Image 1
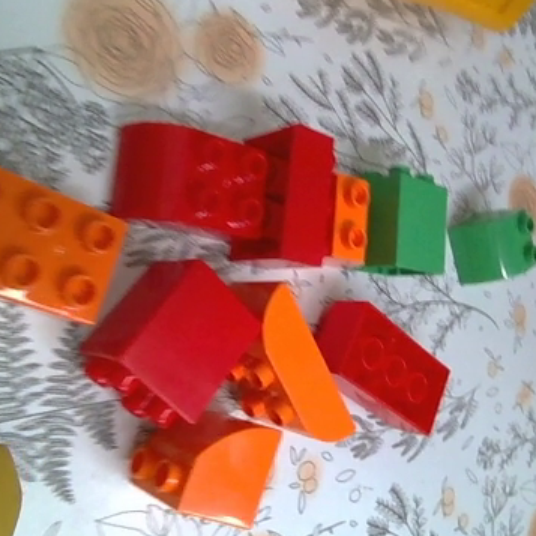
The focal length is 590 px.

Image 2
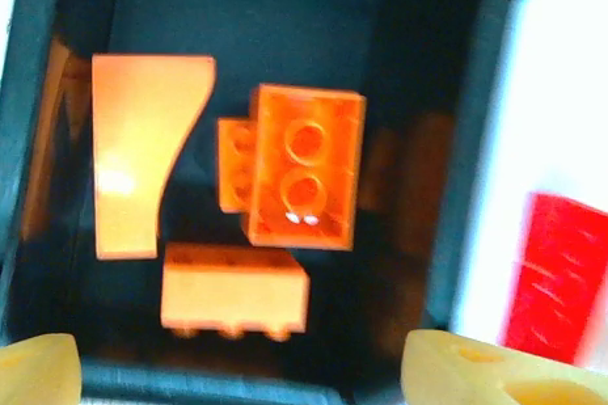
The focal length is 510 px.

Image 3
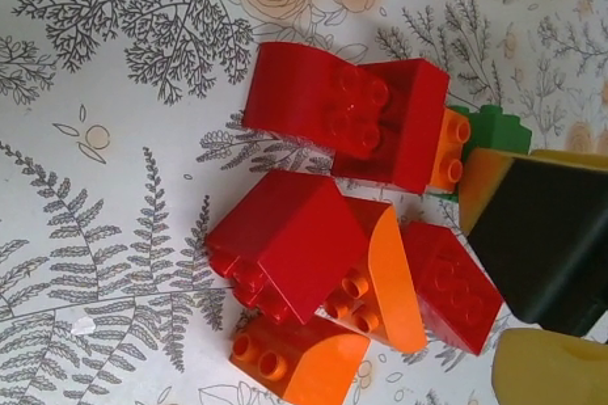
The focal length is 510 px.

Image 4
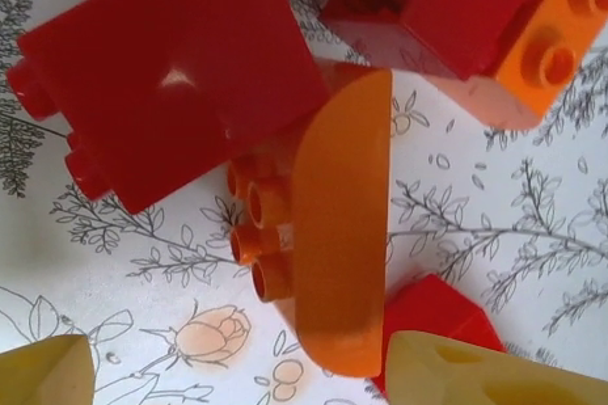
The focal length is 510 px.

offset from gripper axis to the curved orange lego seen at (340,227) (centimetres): right: 1.8, up: 2.2
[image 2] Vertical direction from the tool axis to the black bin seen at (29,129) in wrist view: up
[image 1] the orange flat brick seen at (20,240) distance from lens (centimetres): 15.3
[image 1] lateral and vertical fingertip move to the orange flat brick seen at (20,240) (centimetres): left: 7.4, up: 0.8
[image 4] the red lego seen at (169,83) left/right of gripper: left
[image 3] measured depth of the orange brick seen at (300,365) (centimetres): 16.5
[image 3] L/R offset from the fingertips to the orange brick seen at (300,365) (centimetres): right: 2.0
